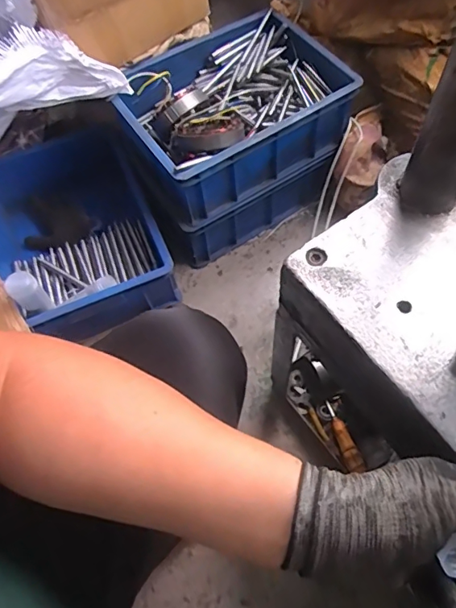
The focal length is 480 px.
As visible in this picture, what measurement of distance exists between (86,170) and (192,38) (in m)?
0.362

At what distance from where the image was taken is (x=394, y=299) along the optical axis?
0.464 meters

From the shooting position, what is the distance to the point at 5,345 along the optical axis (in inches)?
14.07

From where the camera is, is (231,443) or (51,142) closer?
(231,443)

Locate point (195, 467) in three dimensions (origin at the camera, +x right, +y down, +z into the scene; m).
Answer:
(-0.019, 0.103, 0.318)

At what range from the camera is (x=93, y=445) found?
324 mm

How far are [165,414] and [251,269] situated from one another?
695mm

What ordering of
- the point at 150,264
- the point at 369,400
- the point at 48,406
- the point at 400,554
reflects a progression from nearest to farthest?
the point at 400,554
the point at 48,406
the point at 369,400
the point at 150,264

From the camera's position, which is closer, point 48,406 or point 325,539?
point 325,539

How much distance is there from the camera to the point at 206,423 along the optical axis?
34.4 centimetres

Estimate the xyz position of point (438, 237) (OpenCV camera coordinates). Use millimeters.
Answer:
(231, -74, 494)

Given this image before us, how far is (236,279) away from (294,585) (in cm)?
55.1

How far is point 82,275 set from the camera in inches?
37.18

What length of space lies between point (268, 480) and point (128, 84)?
74.1 cm

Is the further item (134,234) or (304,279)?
(134,234)

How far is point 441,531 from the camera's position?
279 mm

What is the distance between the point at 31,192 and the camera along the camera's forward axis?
106.6 centimetres

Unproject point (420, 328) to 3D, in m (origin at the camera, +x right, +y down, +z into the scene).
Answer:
(0.188, 0.022, 0.448)

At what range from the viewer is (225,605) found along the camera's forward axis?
76.1 centimetres

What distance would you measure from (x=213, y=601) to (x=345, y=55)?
1.112 meters

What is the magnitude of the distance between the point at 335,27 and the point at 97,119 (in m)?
0.533

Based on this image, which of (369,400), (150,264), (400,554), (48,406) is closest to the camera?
(400,554)

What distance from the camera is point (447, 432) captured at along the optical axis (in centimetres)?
40.4
